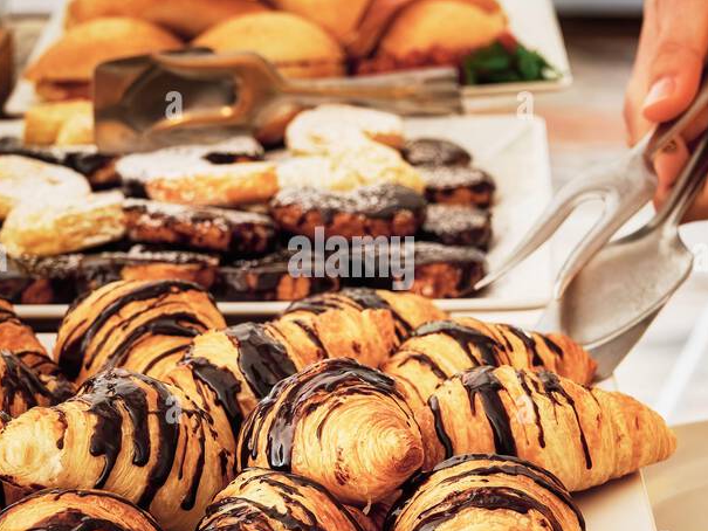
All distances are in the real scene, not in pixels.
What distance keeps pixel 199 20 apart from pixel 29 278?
2.39 feet

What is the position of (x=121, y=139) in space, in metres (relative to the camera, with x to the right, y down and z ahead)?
(-0.25, -0.14, 1.66)

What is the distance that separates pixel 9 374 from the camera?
1004mm

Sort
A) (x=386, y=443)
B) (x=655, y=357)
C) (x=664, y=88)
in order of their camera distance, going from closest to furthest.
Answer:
(x=386, y=443) → (x=664, y=88) → (x=655, y=357)

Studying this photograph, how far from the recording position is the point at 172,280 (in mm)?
1161

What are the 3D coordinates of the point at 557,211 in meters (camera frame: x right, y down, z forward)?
(0.16, -0.04, 1.21)

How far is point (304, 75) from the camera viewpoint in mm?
1878

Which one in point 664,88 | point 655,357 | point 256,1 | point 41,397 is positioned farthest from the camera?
point 655,357

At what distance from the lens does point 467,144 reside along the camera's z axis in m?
1.72

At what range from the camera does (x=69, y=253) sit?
1.40 metres

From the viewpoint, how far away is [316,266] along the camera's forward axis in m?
1.37

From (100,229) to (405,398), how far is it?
1.82 feet

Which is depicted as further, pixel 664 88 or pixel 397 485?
pixel 664 88

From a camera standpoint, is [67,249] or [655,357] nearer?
[67,249]

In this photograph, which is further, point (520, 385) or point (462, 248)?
point (462, 248)

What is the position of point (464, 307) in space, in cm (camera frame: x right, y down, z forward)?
(10, 4, 132)

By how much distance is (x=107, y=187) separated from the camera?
5.16ft

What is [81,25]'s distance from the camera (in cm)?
194

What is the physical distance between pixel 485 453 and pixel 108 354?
30 cm

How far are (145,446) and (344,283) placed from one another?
20.6 inches

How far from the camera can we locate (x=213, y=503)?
0.87 metres

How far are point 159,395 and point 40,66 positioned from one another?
40.9 inches

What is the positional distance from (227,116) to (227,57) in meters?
0.07
